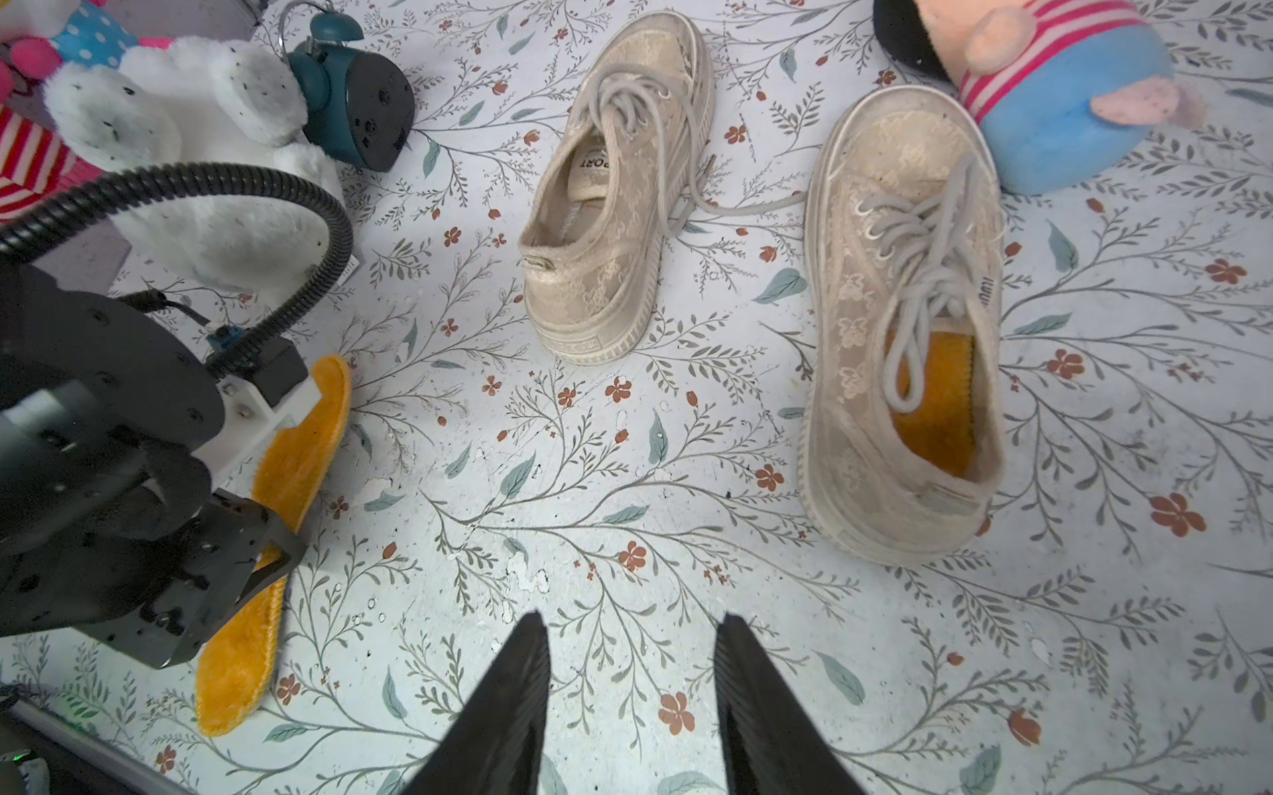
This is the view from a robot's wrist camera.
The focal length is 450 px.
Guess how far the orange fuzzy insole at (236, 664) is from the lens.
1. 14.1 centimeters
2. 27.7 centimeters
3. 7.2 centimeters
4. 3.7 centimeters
2.
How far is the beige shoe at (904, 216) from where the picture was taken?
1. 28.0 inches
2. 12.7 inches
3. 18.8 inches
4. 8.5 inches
4.
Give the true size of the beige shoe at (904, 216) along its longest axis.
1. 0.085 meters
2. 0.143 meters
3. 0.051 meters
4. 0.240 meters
4.
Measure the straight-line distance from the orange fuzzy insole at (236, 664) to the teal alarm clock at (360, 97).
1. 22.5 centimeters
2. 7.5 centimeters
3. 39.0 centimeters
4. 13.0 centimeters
3.
